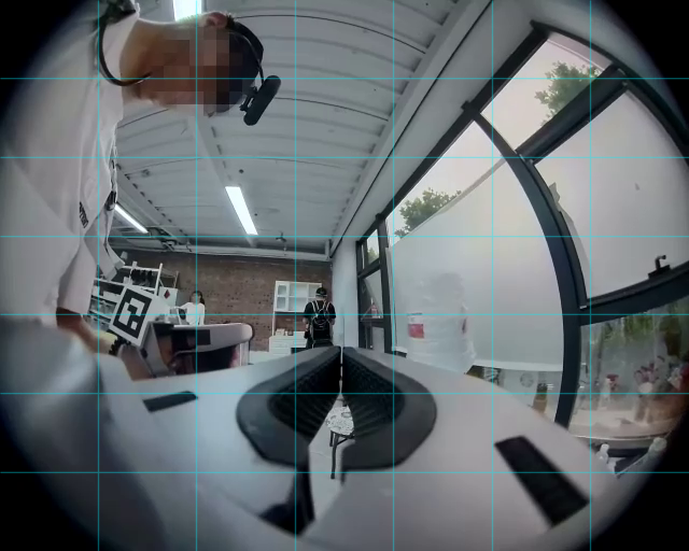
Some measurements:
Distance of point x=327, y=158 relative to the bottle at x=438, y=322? 6.3 feet.
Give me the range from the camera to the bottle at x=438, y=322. 1.7 feet.
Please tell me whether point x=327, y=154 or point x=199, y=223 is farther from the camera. Point x=199, y=223.
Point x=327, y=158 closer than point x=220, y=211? Yes.
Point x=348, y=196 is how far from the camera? 7.5 feet.
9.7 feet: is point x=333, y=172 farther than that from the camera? No.
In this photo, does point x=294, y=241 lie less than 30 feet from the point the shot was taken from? Yes.
